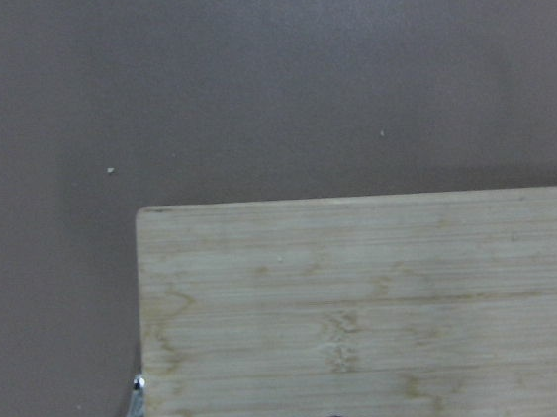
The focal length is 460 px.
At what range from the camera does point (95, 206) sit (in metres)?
0.188

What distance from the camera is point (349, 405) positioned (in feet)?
0.550

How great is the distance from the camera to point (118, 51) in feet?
0.620

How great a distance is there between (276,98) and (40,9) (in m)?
0.104

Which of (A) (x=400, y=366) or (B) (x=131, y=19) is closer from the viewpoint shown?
(A) (x=400, y=366)

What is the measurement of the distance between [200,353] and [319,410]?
4.8cm

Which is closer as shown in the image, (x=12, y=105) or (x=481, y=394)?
(x=481, y=394)

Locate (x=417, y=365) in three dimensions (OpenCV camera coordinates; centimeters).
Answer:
(5.1, 5.7, 16.7)

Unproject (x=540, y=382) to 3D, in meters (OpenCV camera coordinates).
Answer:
(0.096, 0.064, 0.166)

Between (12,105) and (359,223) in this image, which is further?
(12,105)

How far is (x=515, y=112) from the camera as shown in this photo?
0.185 metres

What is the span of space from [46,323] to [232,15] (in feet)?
0.480

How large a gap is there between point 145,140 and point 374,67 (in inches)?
3.88

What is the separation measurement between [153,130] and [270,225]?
0.064 m

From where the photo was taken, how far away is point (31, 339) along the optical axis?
0.617 feet

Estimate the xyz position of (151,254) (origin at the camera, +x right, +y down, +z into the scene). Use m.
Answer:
(-0.047, 0.017, 0.171)

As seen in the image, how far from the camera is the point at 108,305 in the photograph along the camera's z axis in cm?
18.7

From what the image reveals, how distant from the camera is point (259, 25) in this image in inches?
7.39

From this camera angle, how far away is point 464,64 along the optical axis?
186 mm

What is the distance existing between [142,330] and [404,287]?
0.318ft

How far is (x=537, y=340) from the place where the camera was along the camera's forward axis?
16.7 centimetres
